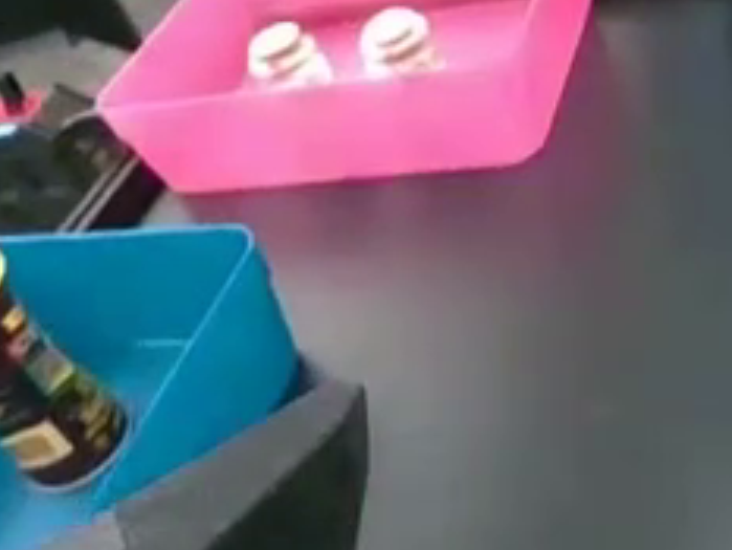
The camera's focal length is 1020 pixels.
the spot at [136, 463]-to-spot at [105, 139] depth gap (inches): 11.3
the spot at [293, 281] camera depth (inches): 20.6
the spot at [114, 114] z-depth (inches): 23.0
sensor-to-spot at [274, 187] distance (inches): 23.2
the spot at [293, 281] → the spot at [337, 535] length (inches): 16.8
